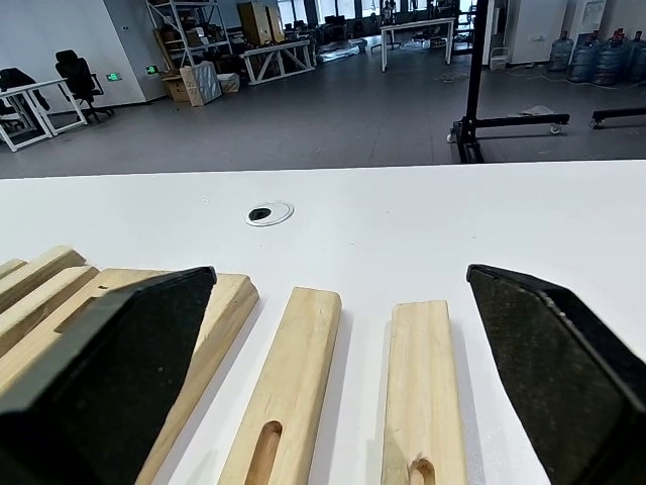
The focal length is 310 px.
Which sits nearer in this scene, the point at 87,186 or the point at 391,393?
the point at 391,393

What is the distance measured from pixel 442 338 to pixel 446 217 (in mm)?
169

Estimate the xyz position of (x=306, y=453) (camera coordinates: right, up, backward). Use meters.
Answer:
(-0.013, -0.089, -0.140)

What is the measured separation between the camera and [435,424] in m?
0.140

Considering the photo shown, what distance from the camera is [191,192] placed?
1.481 ft

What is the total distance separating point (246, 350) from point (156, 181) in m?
0.412

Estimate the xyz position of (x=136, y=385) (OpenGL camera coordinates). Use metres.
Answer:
(-0.041, -0.026, -0.063)

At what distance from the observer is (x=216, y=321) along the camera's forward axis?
20.9 cm

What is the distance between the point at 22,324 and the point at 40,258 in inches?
4.10

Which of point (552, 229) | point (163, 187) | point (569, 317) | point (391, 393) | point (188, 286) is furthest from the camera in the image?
point (163, 187)

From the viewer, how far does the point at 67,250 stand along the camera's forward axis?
0.320 meters

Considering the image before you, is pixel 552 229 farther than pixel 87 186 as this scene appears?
No

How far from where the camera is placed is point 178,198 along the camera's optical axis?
441 millimetres

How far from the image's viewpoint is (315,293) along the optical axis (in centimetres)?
22.3

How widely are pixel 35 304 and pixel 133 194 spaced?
269mm

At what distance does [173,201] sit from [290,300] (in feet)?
1.018

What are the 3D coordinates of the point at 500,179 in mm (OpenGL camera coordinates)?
(194, 91, -358)

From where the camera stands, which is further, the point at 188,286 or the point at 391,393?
the point at 391,393

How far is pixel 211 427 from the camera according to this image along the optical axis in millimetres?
178

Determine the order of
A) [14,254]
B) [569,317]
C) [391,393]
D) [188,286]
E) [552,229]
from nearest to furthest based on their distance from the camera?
[569,317] → [188,286] → [391,393] → [552,229] → [14,254]

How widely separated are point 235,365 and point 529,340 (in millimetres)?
186

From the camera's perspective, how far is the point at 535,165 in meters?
0.372

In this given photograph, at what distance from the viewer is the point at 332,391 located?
7.29 inches
